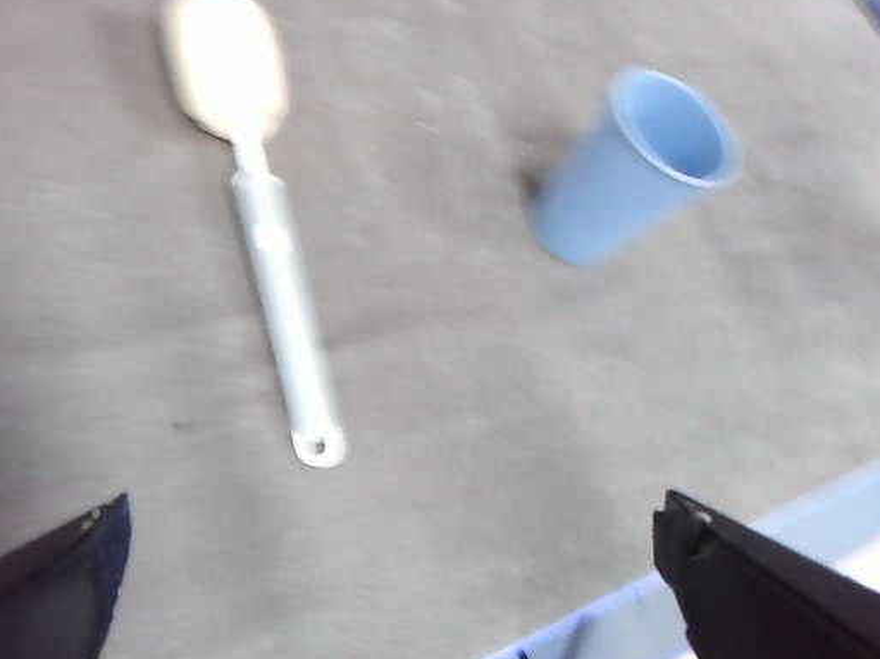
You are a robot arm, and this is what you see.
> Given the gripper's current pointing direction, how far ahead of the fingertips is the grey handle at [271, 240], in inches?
11.3in ahead.
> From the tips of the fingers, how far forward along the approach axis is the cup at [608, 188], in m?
I'd say 0.344m.
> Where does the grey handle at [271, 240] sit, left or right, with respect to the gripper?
Left, no doubt.
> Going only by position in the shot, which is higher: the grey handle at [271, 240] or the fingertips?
In the shot, the grey handle at [271, 240] appears higher than the fingertips.
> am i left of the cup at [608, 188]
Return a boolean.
true
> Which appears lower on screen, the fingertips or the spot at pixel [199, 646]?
In the frame, the spot at pixel [199, 646] appears lower than the fingertips.
